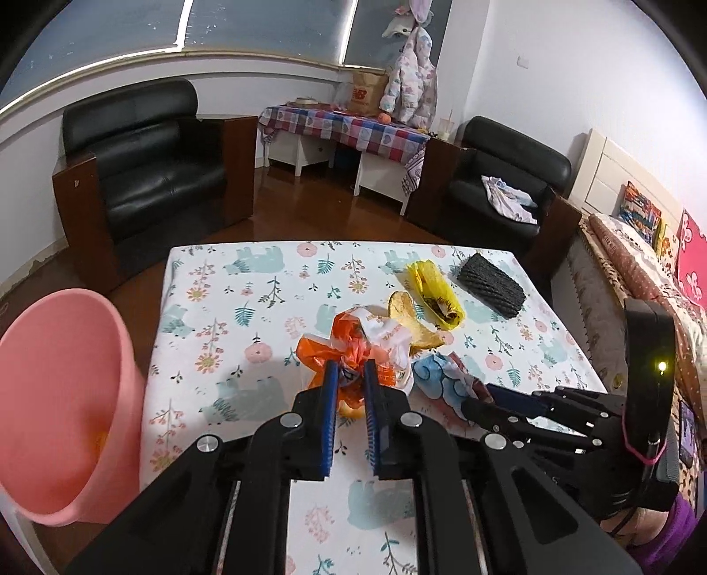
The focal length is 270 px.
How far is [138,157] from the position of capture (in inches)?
34.43

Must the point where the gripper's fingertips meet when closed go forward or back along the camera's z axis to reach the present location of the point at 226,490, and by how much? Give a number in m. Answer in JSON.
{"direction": "back", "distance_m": 0.073}

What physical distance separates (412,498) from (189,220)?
1203mm

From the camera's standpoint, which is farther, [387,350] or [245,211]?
[245,211]

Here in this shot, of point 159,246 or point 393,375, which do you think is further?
point 159,246

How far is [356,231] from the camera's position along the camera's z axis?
141.3 centimetres

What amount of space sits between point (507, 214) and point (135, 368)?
1.47 metres

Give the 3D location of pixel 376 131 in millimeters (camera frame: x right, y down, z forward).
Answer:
(146, -1003, 1391)

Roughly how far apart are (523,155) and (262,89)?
75.38 inches

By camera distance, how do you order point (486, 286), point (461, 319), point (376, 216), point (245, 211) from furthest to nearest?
point (376, 216)
point (245, 211)
point (486, 286)
point (461, 319)

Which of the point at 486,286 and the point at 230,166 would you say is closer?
the point at 486,286

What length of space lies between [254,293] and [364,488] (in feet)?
0.67

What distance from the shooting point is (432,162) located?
129.1 centimetres

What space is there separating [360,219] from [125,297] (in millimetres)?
1277

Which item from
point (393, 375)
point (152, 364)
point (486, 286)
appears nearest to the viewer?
point (393, 375)

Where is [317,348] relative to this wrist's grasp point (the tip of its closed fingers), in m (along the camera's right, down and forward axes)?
(-0.017, -0.010, 0.009)

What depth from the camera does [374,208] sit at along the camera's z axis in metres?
1.67

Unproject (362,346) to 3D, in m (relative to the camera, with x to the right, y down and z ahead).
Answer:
(0.005, 0.024, 0.137)

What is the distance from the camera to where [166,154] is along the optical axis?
1002mm

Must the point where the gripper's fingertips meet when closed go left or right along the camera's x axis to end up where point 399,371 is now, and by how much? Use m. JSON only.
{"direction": "right", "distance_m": 0.026}

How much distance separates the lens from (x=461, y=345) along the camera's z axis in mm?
265

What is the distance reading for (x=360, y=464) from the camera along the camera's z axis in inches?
6.53

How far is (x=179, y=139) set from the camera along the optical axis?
1027 mm

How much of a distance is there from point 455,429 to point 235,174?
1248mm

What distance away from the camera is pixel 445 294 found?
279 mm

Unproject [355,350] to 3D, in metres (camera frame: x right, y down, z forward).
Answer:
(0.002, 0.025, 0.135)

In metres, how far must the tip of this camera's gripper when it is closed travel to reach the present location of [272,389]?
0.10
